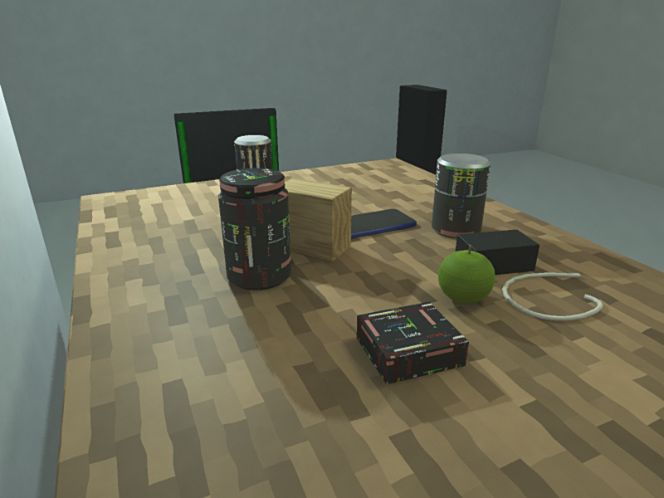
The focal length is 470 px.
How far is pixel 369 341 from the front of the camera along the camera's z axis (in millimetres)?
435

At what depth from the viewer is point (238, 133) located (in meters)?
2.017

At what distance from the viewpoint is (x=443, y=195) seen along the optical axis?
2.225 feet

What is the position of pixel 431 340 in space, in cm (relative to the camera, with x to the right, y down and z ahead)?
(8.8, 8.1, 42.0)

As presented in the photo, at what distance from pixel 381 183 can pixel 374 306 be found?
0.467 m

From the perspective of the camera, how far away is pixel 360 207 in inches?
32.23

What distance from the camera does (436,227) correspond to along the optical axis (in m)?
0.705

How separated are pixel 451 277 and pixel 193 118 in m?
1.676

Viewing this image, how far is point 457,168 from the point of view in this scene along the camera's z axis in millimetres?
650

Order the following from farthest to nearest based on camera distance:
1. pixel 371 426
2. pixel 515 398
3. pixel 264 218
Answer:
pixel 264 218 → pixel 515 398 → pixel 371 426

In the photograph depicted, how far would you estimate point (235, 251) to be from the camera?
0.537 metres

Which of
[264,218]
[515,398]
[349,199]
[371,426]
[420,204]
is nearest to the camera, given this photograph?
[371,426]

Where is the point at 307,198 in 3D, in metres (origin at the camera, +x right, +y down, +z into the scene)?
(-0.031, -0.064, 0.606)

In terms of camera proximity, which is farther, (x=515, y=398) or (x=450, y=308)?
(x=450, y=308)

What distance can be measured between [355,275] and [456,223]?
0.616ft

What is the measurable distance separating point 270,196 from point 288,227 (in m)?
0.051

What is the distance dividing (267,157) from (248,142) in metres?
0.035

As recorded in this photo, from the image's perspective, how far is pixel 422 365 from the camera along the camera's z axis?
41.4cm

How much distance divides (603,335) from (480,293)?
0.124 meters

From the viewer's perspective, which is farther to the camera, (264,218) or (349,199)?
(349,199)

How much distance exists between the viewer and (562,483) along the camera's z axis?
0.321 m

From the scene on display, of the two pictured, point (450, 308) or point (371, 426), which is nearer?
point (371, 426)

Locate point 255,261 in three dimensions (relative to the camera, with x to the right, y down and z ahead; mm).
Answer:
(-87, 14, 536)
